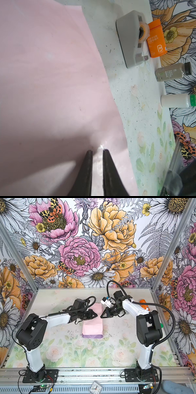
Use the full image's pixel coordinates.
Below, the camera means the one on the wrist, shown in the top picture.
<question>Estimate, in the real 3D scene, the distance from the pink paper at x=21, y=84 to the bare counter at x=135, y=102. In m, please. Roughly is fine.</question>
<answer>0.29 m</answer>
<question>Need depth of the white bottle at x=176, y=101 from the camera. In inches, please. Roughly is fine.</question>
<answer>16 in</answer>
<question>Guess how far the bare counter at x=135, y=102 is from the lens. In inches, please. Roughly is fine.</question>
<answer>12 in</answer>
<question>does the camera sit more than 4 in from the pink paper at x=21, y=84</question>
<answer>no</answer>
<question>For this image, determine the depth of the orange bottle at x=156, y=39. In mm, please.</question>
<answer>367 mm</answer>
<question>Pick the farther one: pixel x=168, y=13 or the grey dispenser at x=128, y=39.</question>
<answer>pixel x=168, y=13</answer>
